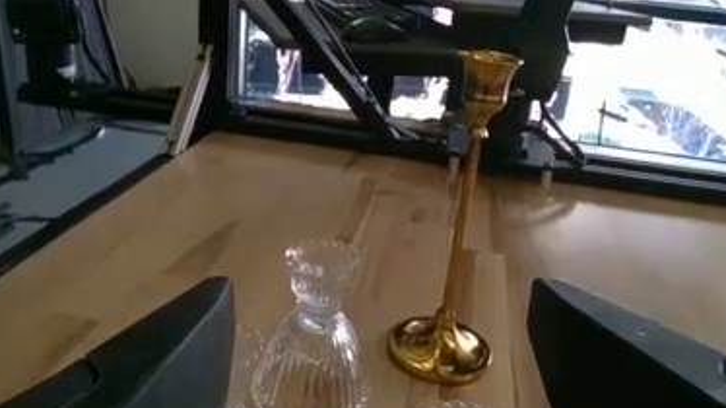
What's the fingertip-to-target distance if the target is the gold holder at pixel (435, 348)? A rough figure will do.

~30 centimeters

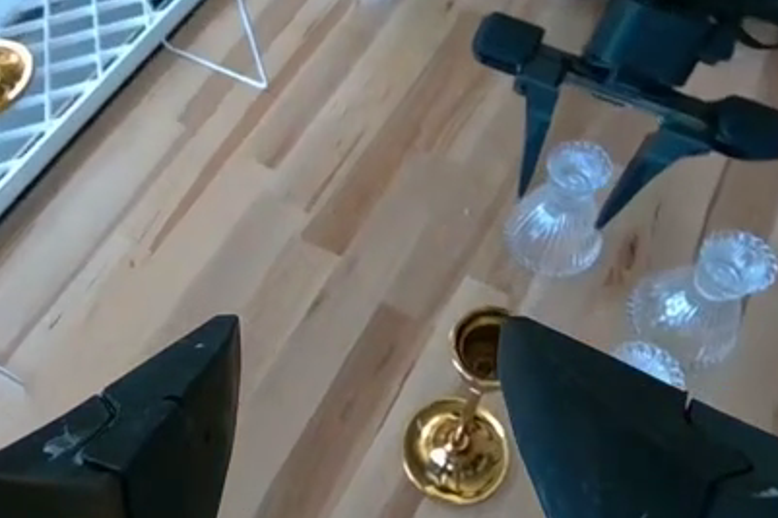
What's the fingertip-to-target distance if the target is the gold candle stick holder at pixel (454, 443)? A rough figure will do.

~33 centimeters

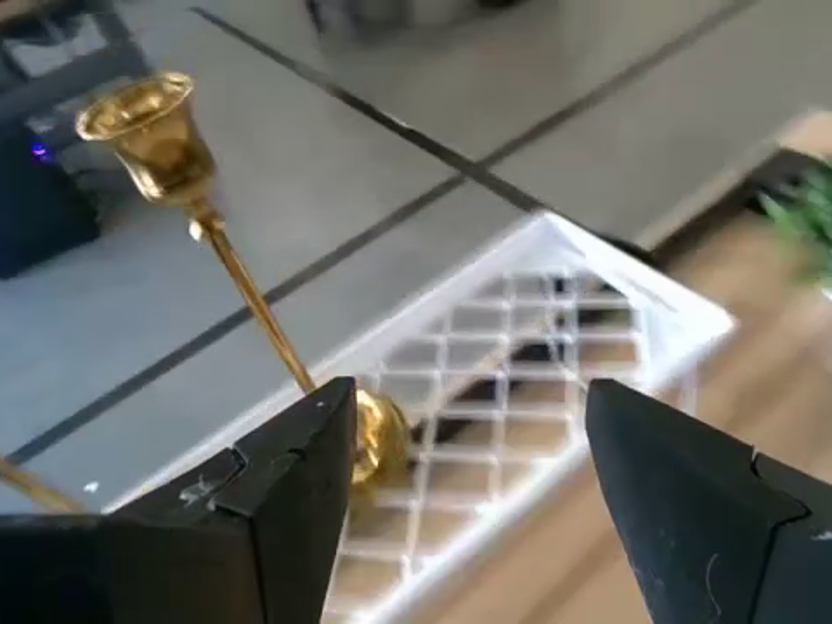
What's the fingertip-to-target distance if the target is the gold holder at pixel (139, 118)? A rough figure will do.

~12 centimeters

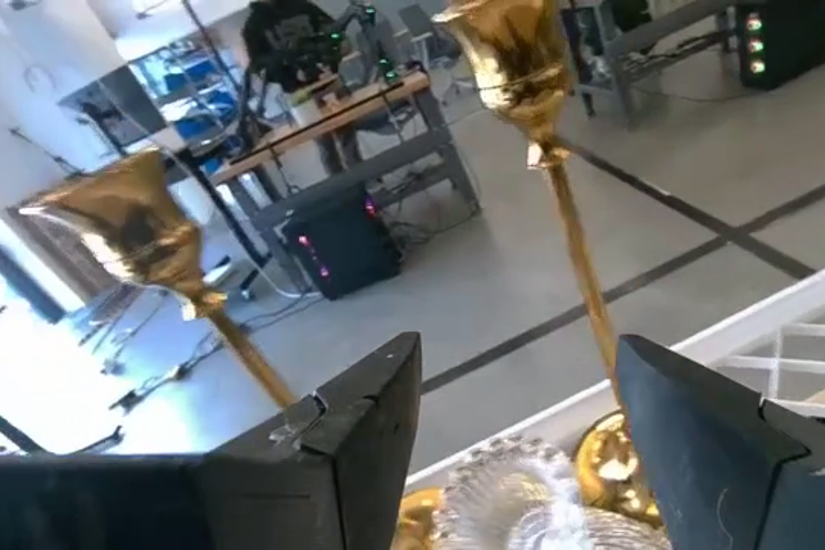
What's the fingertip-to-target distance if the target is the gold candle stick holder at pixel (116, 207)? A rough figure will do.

~11 centimeters

